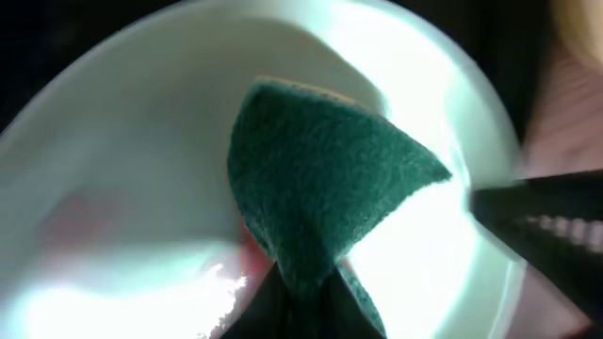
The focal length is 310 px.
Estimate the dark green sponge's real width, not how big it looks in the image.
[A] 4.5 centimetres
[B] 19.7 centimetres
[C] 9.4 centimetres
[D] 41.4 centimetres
A
